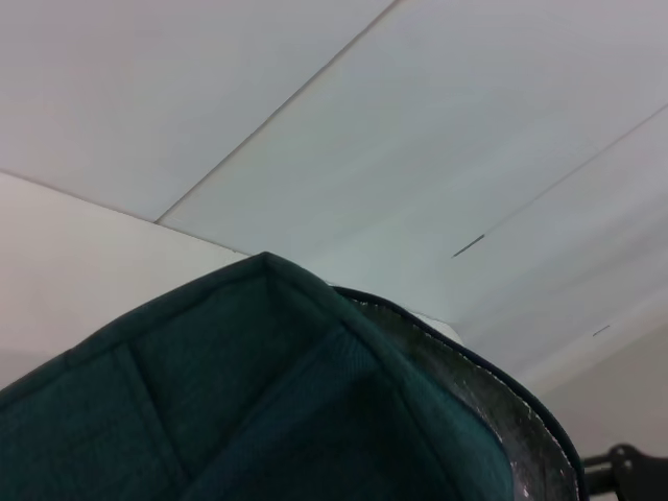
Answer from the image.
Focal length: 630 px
Question: The surface at 599,200 vs the surface at 228,79: is the first one nearer the camera? Reply YES or NO.
Answer: NO

Question: Let me know the depth of the surface at 520,118.
Answer: Roughly 54.8 centimetres

Question: Tell me the distance between the surface at 228,79 and the surface at 519,353.
Answer: Roughly 92.8 centimetres

Question: How far off is the surface at 660,400 from whoever took this picture?
Answer: Roughly 140.3 centimetres

